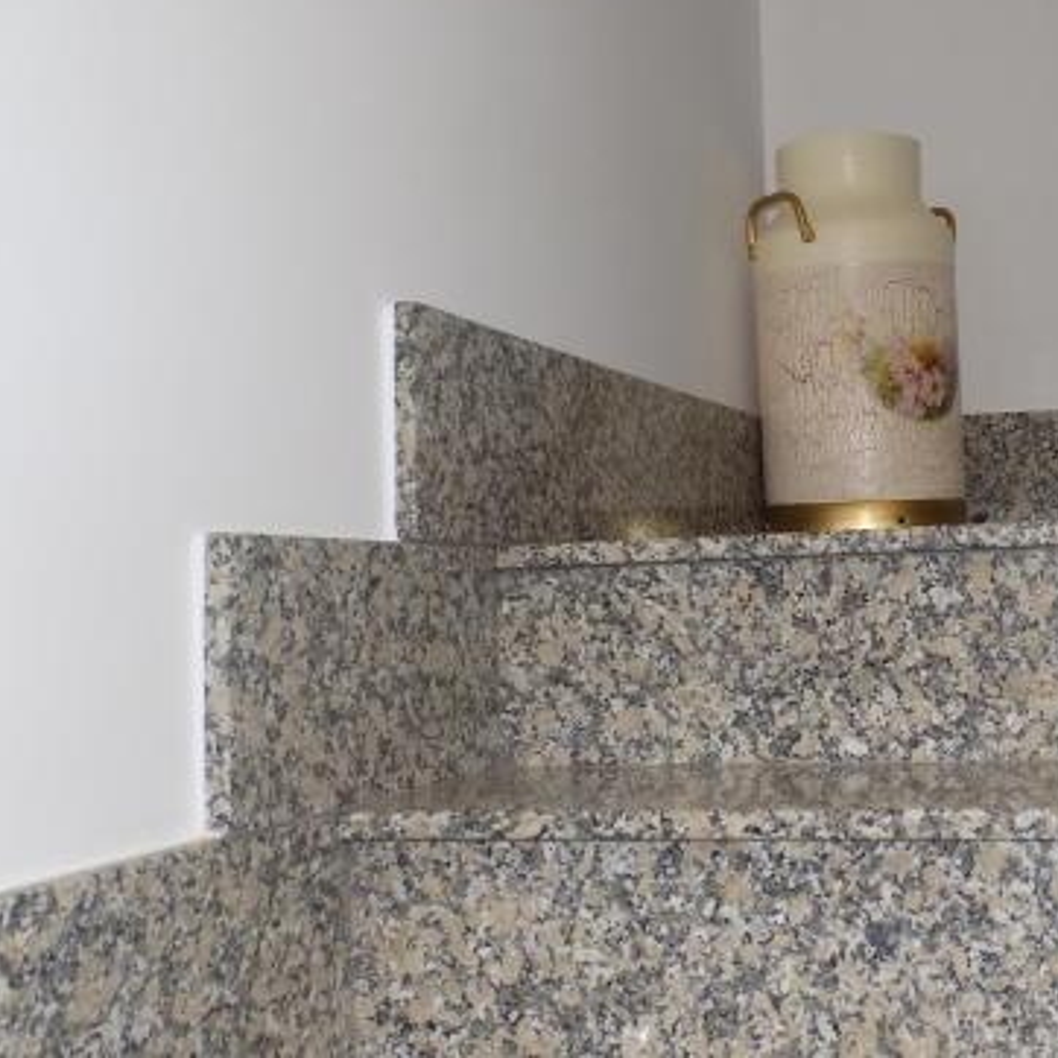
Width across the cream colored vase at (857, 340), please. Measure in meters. 0.16 meters
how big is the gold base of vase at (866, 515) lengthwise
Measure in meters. 0.16 meters
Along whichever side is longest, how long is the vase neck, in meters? 0.12 meters
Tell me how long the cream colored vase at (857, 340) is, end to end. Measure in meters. 0.32 meters
